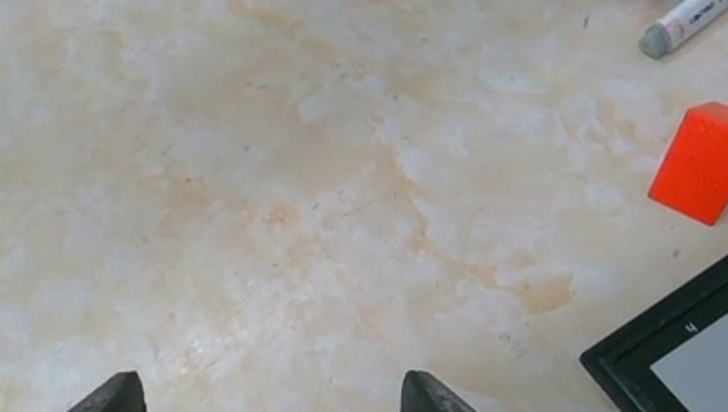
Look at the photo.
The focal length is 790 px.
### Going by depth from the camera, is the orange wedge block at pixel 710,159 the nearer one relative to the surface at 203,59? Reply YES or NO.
YES

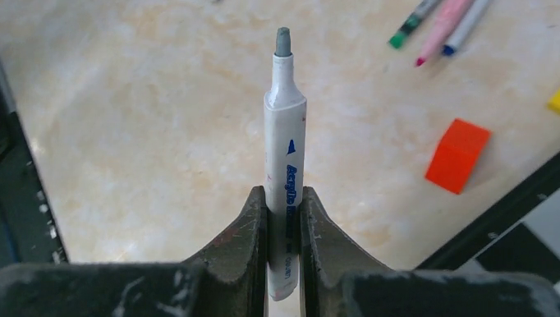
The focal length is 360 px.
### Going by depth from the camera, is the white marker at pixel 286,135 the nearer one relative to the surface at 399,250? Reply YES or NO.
YES

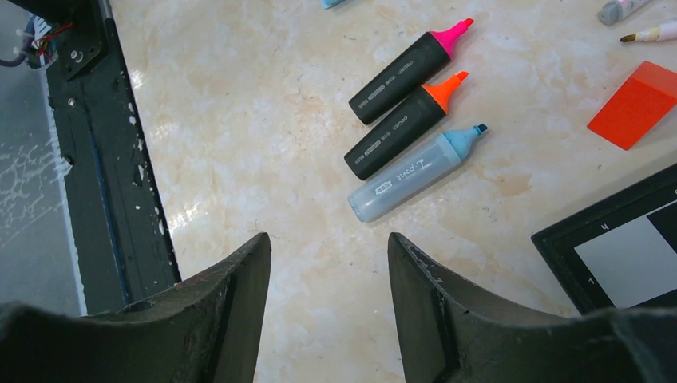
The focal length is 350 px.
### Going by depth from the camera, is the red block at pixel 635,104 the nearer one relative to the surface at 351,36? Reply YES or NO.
YES

